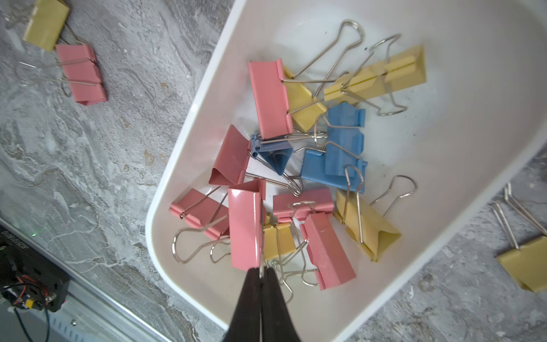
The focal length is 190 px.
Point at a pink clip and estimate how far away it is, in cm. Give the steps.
Location: (266, 73)
Opposite edges: (255, 101), (287, 95)
Apparent size = sqrt((287 - 255)^2 + (101 - 95)^2) = 33 px
Real size ≈ 2.4 cm
Distance = focal length * real size / apparent size = 190 * 2.4 / 33 = 13.8 cm
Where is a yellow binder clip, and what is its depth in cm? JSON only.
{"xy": [50, 13], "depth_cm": 18.1}
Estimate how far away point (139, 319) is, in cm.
26.5
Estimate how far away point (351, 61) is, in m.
0.147
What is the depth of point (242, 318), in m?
0.063
